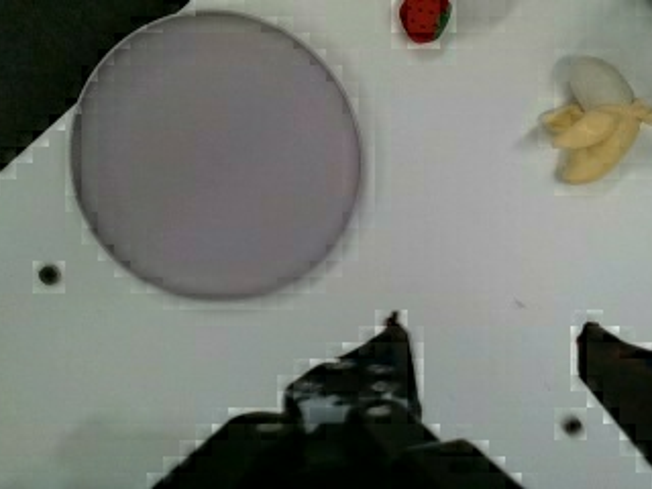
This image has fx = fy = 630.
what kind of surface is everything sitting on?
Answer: smooth white surface with dark holes
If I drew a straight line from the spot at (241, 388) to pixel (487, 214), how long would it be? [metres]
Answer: 0.25
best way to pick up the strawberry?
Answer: gentle pinch from the sides
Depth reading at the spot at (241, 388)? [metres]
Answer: 0.52
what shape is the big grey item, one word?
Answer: round
